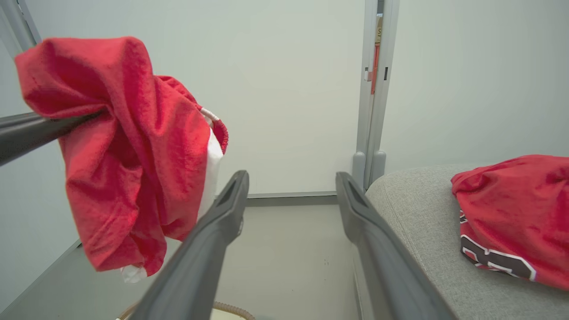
### Report the depth value at the point at <505, 148>.
That's 0.676 meters.

### Tell me how far into the scene the grey seat at <426, 239> sits, measured from the camera.
Estimated at 0.278 meters.

### Give me the depth of the point at <418, 49>.
It's about 0.570 meters away.

### is there a grey upright post here
Yes.

